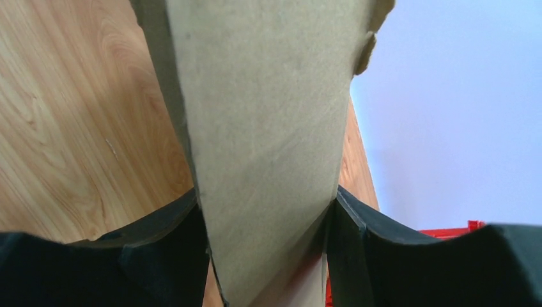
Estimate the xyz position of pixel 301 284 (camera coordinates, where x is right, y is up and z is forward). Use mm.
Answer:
(15, -57, 118)

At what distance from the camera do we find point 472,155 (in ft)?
2.131

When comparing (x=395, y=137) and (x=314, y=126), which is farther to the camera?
(x=395, y=137)

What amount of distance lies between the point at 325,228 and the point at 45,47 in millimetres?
224

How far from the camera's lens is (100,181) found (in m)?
0.212

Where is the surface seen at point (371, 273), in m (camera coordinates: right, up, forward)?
(0.026, -0.030, 0.068)

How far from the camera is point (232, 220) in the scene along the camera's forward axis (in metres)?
0.078

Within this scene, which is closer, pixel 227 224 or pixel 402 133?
pixel 227 224

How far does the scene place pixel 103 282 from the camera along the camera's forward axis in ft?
0.173

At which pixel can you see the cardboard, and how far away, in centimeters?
(268,108), 6.7 centimeters

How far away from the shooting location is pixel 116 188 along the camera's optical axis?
0.221 m

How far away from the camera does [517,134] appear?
589mm

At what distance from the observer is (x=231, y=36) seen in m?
0.054

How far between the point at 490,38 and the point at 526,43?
0.058m

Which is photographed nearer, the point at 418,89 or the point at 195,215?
the point at 195,215

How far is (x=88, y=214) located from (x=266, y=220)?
0.180 metres

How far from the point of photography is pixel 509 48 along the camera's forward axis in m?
0.533

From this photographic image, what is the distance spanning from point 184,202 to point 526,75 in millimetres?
717
